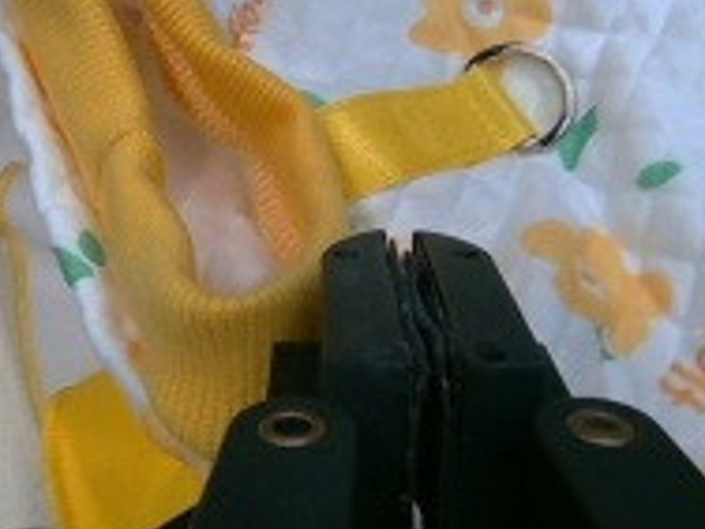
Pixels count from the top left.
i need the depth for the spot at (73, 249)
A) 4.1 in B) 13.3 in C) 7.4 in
A
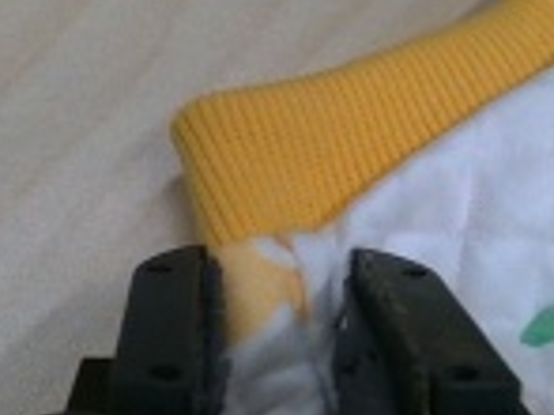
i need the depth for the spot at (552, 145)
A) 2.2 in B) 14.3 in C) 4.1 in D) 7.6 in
C
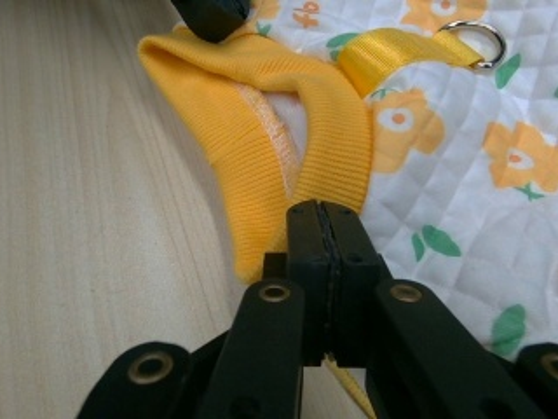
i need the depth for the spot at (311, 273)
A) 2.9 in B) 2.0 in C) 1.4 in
A
